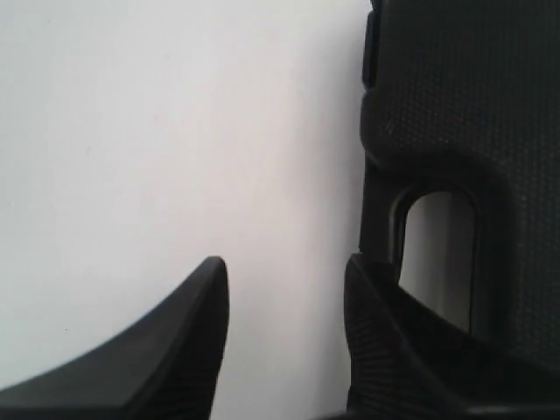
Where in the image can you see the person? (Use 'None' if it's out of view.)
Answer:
None
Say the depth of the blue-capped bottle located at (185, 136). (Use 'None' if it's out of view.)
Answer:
None
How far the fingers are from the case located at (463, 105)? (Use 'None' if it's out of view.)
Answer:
Around 8.2 cm.
